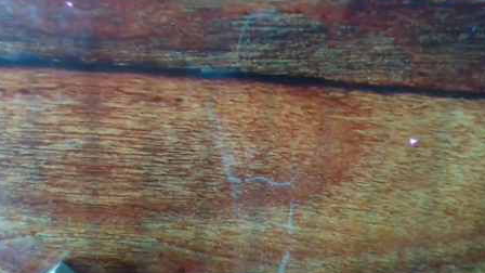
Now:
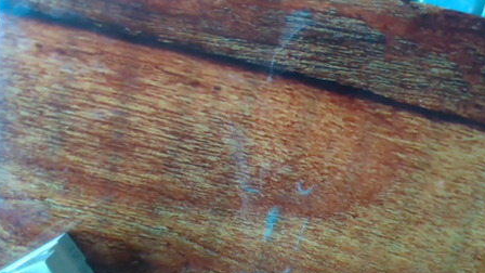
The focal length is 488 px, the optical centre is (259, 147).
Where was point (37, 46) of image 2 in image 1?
[0, 90]
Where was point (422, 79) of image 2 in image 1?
[367, 58]
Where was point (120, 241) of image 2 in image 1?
[115, 260]
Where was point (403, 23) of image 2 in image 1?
[339, 10]
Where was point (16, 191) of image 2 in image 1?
[7, 231]
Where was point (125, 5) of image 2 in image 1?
[76, 38]
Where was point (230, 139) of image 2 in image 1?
[199, 145]
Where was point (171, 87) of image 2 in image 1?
[135, 106]
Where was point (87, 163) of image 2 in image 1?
[68, 192]
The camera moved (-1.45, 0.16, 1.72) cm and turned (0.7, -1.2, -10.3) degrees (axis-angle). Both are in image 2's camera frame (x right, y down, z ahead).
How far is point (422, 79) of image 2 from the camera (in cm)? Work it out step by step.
Same point in image 1: (367, 58)
Lens distortion: small
Corrected for the turn = (367, 58) rotated by (-0.7, 1.2, 10.3) degrees = (391, 85)
Parallax in x = 391 - 422 = -31 px
Pixels from centre = 391 - 259 = 132 px
Depth = (focal length * move right - pixels from centre * move ahead) / parallax = (488 * (-1.45) - 132 * 1.72) / (-31) = (-707.6 - 227.04) / (-31) = -934.64 / (-31) = 30.1 cm
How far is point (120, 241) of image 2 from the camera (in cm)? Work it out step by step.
Same point in image 1: (115, 260)
Lens distortion: small
Corrected for the turn = (115, 260) rotated by (-0.7, 1.2, 10.3) degrees = (107, 239)
Parallax in x = 107 - 120 = -13 px
Pixels from centre = 107 - 259 = -152 px
Depth = (focal length * move right - pixels from centre * move ahead) / parallax = (488 * (-1.45) - (-152) * 1.72) / (-13) = (-707.6 - (-261.44)) / (-13) = -446.16 / (-13) = 34.3 cm
